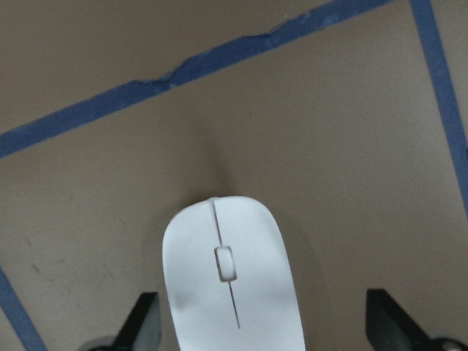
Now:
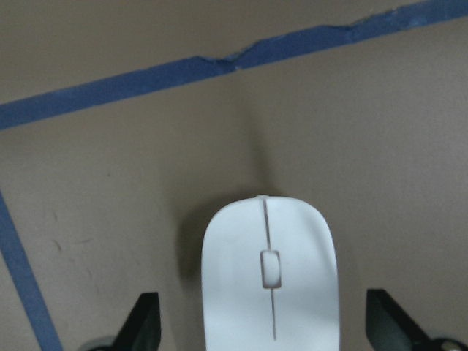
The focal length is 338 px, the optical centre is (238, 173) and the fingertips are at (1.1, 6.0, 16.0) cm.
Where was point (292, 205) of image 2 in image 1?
[238, 202]
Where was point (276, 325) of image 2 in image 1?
[238, 315]
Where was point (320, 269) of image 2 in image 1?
[271, 258]
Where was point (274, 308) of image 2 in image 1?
[234, 299]
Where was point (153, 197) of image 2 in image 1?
[115, 212]
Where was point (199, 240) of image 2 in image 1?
[160, 246]
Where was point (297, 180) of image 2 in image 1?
[245, 179]
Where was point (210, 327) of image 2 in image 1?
[178, 323]
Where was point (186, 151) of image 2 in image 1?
[139, 166]
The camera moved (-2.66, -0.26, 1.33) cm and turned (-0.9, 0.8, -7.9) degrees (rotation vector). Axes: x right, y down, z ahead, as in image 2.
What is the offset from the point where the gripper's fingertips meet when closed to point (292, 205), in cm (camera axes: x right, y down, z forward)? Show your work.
In image 1: (238, 202)
Lens distortion: small
Without the rotation = (238, 202) rotated by (0.9, -0.8, 7.9) degrees = (230, 196)
Disparity in x = 230 - 292 = -62 px
Pixels from centre = 230 - 238 = -8 px
Depth = (focal length * move right - pixels from centre * move ahead) / disparity = (338 * (-2.66) - (-8) * 1.33) / (-62) = (-899.08 - (-10.64)) / (-62) = -888.44 / (-62) = 14.3 cm
Right of the camera = (x - centre x) * depth / focal length = (292 - 238) * 14.3 / 338 = 2.3 cm
Down from the camera = (y - centre y) * depth / focal length = (205 - 173) * 14.3 / 338 = 1.4 cm
Offset = (right, down, depth) - fingertips = (2.3, 1.4, 14.3) - (1.1, 6.0, 16.0) = (1.2, -4.6, -1.7) cm
If I closed now, would that point be between the fingertips? no
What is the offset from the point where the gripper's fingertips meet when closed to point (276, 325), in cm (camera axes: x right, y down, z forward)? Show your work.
In image 1: (238, 315)
Lens distortion: small
Without the rotation = (238, 315) rotated by (0.9, -0.8, 7.9) degrees = (214, 307)
Disparity in x = 214 - 276 = -62 px
Pixels from centre = 214 - 238 = -24 px
Depth = (focal length * move right - pixels from centre * move ahead) / disparity = (338 * (-2.66) - (-24) * 1.33) / (-62) = (-899.08 - (-31.92)) / (-62) = -867.16 / (-62) = 14.0 cm
Right of the camera = (x - centre x) * depth / focal length = (276 - 238) * 14.0 / 338 = 1.6 cm
Down from the camera = (y - centre y) * depth / focal length = (325 - 173) * 14.0 / 338 = 6.3 cm
Offset = (right, down, depth) - fingertips = (1.6, 6.3, 14.0) - (1.1, 6.0, 16.0) = (0.5, 0.3, -2.0) cm
If I closed now, would that point be between the fingertips? yes
